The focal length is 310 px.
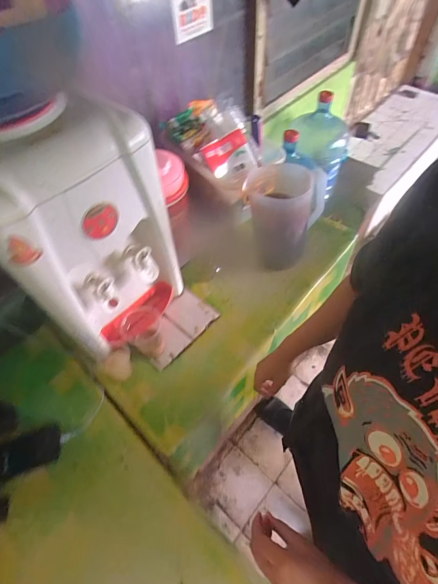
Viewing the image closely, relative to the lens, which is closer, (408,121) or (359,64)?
(359,64)

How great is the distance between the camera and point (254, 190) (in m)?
0.79

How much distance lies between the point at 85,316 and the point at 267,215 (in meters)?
0.52

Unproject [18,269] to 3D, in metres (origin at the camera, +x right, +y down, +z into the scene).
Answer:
(-0.301, -0.034, 0.473)

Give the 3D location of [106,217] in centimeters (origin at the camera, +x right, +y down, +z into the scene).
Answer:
(-18.6, -12.3, 52.3)

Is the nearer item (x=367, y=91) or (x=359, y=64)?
(x=359, y=64)

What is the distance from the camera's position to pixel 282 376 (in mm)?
618

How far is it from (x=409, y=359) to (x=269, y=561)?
1.120 ft

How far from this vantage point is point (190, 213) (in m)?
0.89

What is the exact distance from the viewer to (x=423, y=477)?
0.22 m

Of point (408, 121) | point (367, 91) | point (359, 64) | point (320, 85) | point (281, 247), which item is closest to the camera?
point (281, 247)

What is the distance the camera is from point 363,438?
0.27 meters

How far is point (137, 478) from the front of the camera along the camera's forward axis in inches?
24.58

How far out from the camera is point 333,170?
135.4 centimetres

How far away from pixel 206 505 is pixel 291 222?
42.46 inches

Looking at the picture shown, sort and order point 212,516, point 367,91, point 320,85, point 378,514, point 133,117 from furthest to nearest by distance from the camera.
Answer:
point 367,91, point 320,85, point 212,516, point 133,117, point 378,514

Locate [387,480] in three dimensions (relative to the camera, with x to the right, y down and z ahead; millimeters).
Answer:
(138, 154, 258)

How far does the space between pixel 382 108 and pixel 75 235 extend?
2136 mm

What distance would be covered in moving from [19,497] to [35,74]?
2.317 ft

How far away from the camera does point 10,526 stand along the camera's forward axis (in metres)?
0.57

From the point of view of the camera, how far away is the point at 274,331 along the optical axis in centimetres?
78.9

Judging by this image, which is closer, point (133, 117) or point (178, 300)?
point (133, 117)

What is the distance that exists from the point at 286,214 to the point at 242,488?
1.04 metres
